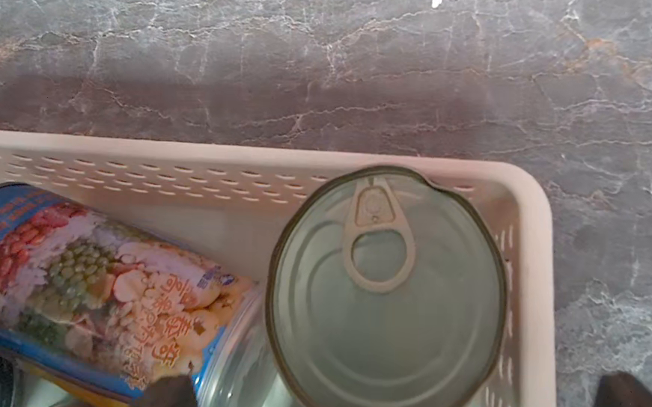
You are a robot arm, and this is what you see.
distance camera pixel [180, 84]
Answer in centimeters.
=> 30.8
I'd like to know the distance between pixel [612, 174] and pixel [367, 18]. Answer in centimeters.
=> 16.1
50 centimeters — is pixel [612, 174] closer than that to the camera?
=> yes
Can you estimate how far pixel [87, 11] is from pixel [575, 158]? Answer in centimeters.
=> 30.9
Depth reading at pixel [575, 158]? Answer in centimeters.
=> 25.6
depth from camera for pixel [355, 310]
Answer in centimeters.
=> 15.9
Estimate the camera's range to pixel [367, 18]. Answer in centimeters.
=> 29.3
